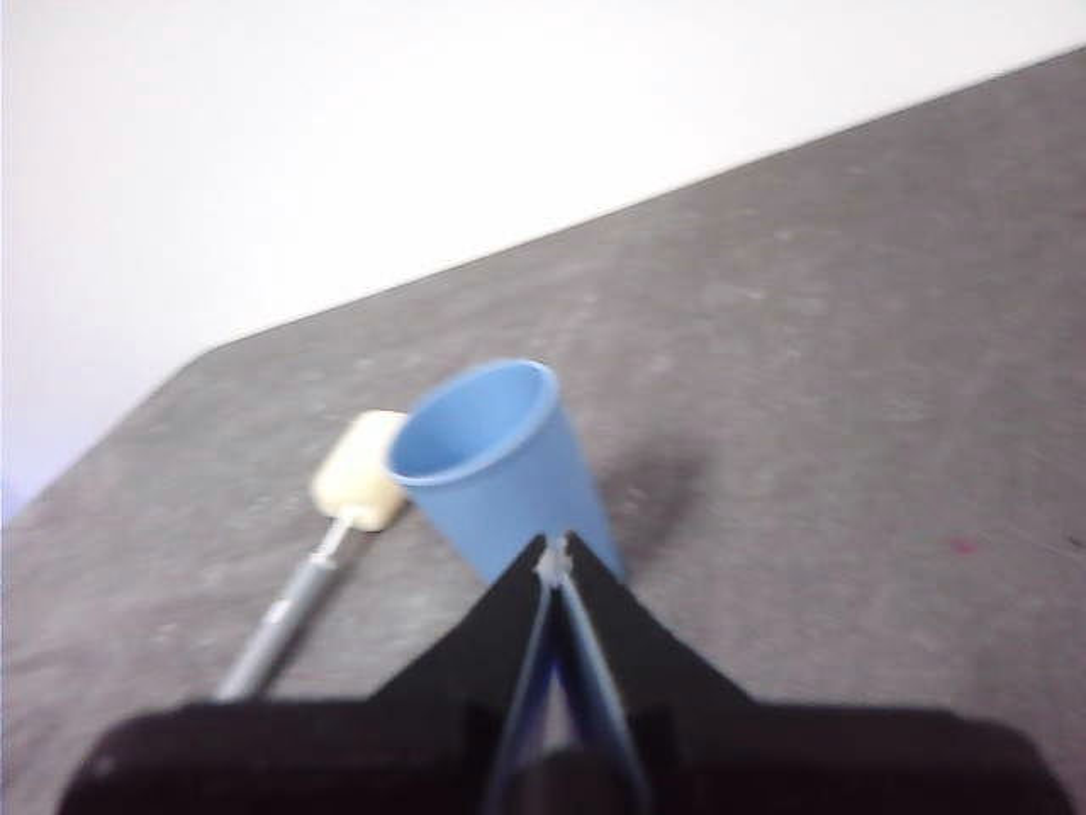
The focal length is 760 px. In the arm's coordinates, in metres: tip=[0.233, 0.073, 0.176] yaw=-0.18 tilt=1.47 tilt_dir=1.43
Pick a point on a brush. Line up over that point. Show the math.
Brush: at (331, 532)
Where the gripper would land: below the image
Gap right in the image ≈ -0.205 m
Gap up in the image ≈ 0.285 m
Image right, in the arm's axes = (cos(yaw), sin(yaw)) = (cos(-0.18), sin(-0.18)) = (0.984, -0.179)
Image up, in the arm's axes = (-sin(yaw), cos(yaw)) = (0.179, 0.984)
Move = gap right × image right + gap up × image up = -0.205 × (0.984, -0.179) + 0.285 × (0.179, 0.984) = (-0.151, 0.317) m
Goal = tip + move = (0.233, 0.073) + (-0.151, 0.317) = (0.082, 0.390) m
Length of the move = √((-0.151)² + 0.317²) = 0.351 m
Lined up before moving (within 0.02 m)? 0.351 ≥ 0.02, so no
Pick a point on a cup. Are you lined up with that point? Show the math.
Cup: at (496, 464)
Where the gripper would land: below the image
Gap right in the image ≈ -0.046 m
Gap up in the image ≈ 0.141 m
Image right, in the arm's axes = (cos(yaw), sin(yaw)) = (cos(-0.18), sin(-0.18)) = (0.984, -0.179)
Image up, in the arm's axes = (-sin(yaw), cos(yaw)) = (0.179, 0.984)
Move = gap right × image right + gap up × image up = -0.046 × (0.984, -0.179) + 0.141 × (0.179, 0.984) = (-0.020, 0.147) m
Goal = tip + move = (0.233, 0.073) + (-0.020, 0.147) = (0.213, 0.220) m
Length of the move = √((-0.020)² + 0.147²) = 0.148 m
Lined up (within 0.02 m)? 0.148 ≥ 0.02, so no
